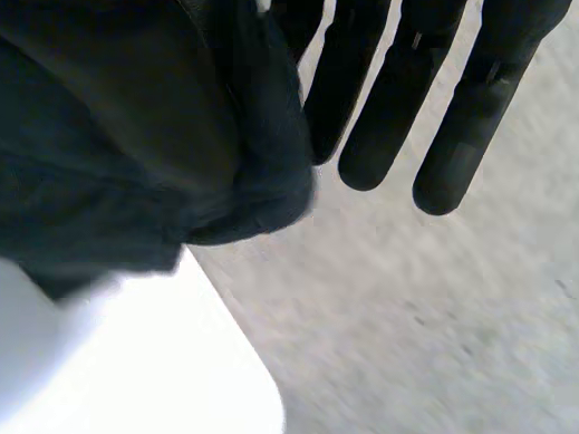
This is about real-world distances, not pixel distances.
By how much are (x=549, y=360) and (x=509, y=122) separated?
0.314m

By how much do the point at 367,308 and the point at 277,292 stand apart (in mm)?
118

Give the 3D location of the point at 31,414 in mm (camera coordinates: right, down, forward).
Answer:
(-142, 109, 247)

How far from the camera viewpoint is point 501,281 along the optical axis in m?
0.546

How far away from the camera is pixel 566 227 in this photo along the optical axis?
1.725 ft

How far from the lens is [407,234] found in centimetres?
54.3

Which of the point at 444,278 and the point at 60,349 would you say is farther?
the point at 444,278

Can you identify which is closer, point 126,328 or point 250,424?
point 126,328

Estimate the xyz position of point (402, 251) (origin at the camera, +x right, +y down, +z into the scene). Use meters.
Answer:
(0.141, 0.043, 0.548)

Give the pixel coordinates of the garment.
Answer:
[83,131]

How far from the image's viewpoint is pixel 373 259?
0.553 m

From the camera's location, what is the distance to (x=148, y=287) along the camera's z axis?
1.407 ft

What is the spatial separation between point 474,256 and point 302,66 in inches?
12.31

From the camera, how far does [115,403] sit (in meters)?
0.308

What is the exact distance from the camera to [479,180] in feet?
1.714

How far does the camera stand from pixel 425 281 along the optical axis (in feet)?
1.816

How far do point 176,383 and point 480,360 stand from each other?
1.294 ft
